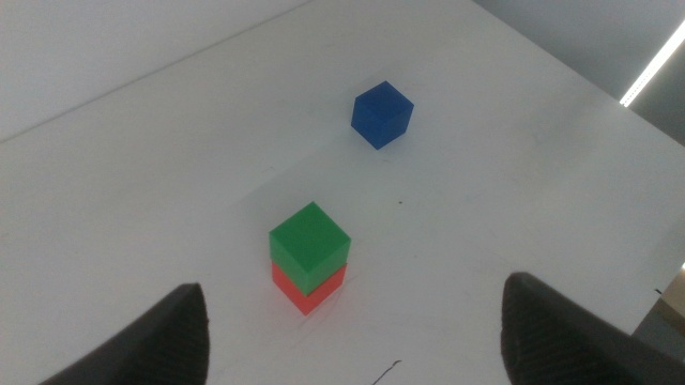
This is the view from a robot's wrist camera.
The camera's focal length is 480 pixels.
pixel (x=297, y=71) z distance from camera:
683 millimetres.
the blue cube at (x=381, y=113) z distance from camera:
571 millimetres.
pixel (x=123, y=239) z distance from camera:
514 millimetres.
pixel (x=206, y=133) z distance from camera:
606 millimetres.
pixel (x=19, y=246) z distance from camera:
500 millimetres.
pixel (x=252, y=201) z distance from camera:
551 millimetres.
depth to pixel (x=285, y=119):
629 millimetres.
